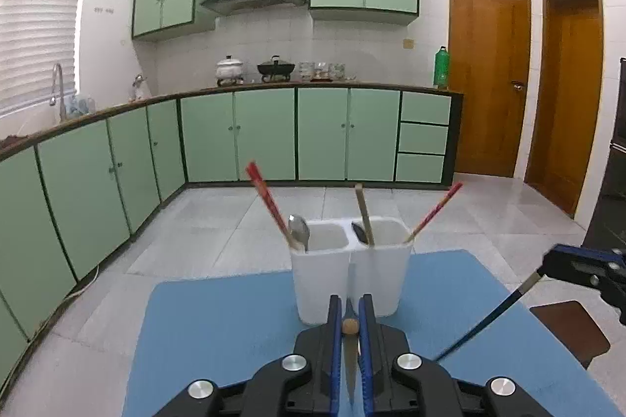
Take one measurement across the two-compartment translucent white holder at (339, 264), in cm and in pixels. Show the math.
Actual size ≈ 13.7 cm
Edges: (293, 275), (407, 262)
Apparent size = sqrt((407 - 293)^2 + (275 - 262)^2) = 115 px
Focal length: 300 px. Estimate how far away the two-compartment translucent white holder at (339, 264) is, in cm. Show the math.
Depth = focal length * actual size / apparent size = 300 * 13.7 / 115 = 35.7 cm
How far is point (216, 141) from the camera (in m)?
2.04
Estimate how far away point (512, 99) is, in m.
2.40
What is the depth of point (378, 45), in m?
2.19
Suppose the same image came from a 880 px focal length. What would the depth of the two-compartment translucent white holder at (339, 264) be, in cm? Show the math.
Depth = focal length * actual size / apparent size = 880 * 13.7 / 115 = 104.8 cm
